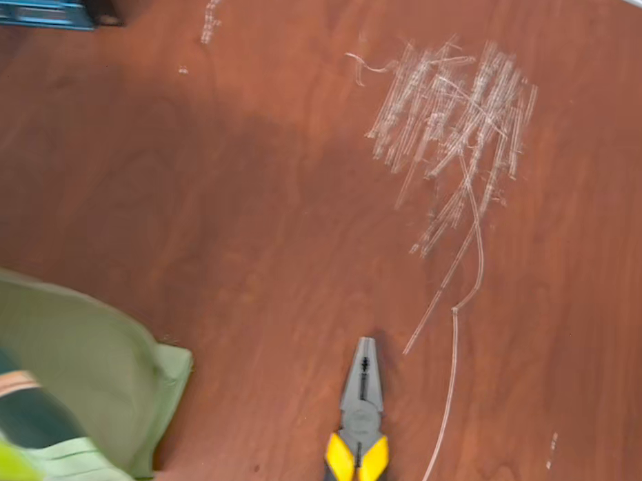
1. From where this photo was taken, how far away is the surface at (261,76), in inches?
14.2 inches.
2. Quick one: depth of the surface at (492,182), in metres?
0.335 metres.
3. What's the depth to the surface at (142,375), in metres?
0.262 metres.
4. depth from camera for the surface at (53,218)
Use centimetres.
31.8 centimetres.
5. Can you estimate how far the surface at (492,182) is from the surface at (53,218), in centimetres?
29.1 centimetres.
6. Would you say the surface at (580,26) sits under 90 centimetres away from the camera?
Yes.
